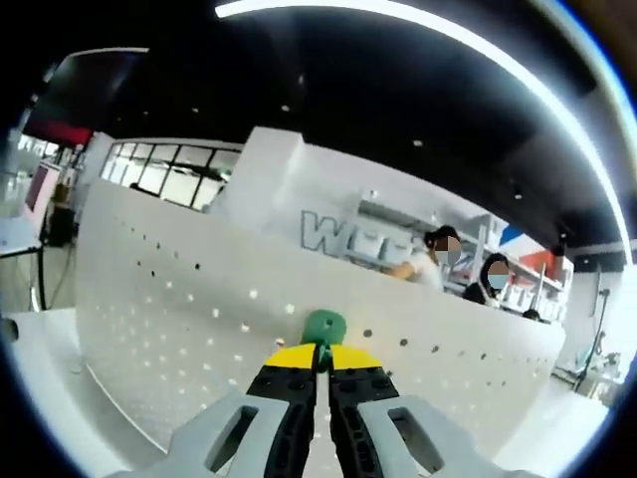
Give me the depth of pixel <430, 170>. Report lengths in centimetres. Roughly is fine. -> Approx. 238 cm
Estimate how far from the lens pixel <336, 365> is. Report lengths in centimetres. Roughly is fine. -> Approx. 8 cm
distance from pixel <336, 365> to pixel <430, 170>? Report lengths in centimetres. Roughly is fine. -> Approx. 289 cm
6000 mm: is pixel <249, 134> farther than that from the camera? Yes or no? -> No
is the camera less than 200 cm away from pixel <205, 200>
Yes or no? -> No
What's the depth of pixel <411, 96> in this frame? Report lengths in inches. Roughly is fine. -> Approx. 59 in
